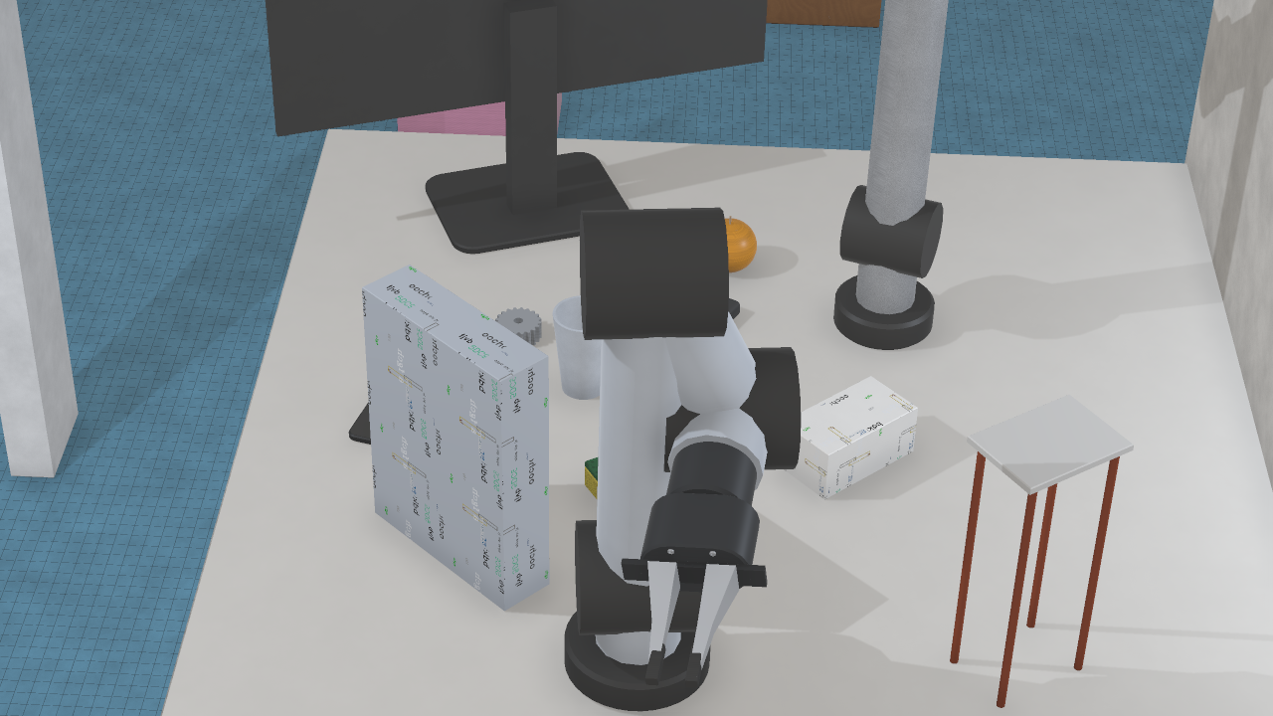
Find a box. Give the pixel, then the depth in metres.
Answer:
[853, 437], 2.457 metres

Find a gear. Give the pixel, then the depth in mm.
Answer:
(522, 323), 2670 mm

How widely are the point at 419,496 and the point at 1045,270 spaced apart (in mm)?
859

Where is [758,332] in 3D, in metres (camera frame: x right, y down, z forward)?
(0.136, -0.028, 2.701)

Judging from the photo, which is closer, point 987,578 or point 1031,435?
point 1031,435

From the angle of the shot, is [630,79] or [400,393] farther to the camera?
[630,79]

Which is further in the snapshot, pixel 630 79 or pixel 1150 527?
pixel 630 79

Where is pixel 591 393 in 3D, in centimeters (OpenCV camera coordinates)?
(-4.9, 3.8, 259.1)

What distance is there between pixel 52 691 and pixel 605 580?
153.0 centimetres

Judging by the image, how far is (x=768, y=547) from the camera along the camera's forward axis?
7.897 feet

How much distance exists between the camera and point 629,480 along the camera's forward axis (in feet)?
6.768

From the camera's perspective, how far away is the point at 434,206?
2.886 metres

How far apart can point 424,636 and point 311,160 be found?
7.915ft

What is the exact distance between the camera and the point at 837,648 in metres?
2.291

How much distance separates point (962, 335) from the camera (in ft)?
8.872

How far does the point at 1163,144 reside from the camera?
15.385 ft

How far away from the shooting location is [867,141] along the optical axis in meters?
4.677

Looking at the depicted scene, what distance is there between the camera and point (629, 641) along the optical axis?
2.203m

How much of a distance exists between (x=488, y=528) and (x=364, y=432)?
0.300 m
